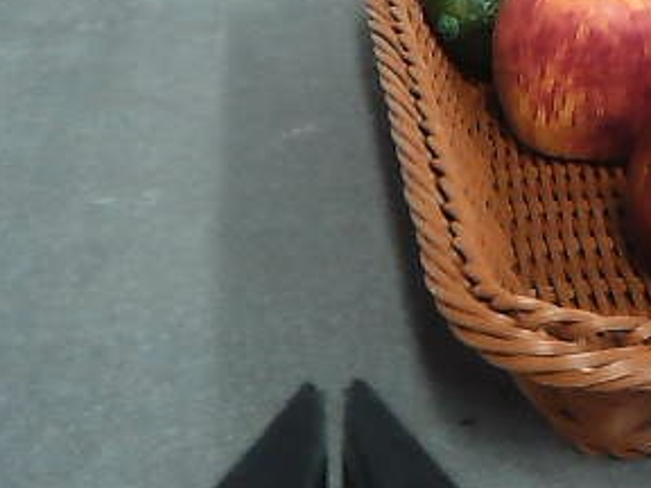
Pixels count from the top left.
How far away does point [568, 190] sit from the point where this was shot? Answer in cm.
34.3cm.
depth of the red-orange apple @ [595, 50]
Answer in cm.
31.8cm.
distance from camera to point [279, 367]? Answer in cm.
29.9cm.
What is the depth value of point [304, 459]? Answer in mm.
103mm.
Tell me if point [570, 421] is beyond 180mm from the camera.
Yes.
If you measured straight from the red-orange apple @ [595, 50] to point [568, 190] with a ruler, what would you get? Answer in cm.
4.9cm.
